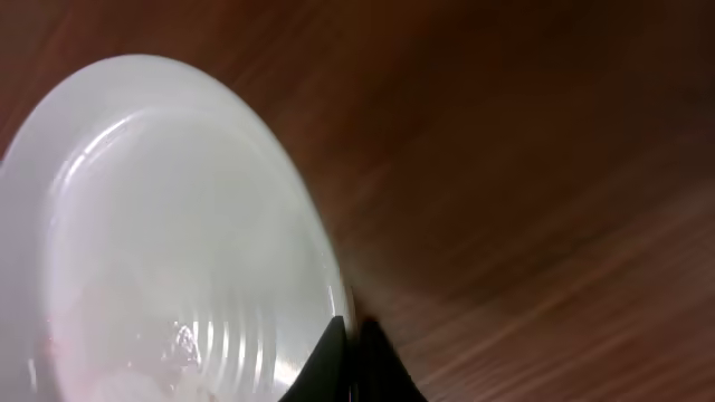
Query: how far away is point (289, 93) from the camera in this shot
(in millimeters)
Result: 276 millimeters.
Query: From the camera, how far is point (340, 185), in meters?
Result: 0.258 meters.
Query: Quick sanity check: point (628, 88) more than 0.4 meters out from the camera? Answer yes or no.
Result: No.
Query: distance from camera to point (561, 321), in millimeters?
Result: 204 millimeters.
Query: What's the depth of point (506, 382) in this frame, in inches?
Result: 8.5 inches.
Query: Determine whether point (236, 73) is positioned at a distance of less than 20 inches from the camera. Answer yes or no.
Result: Yes.
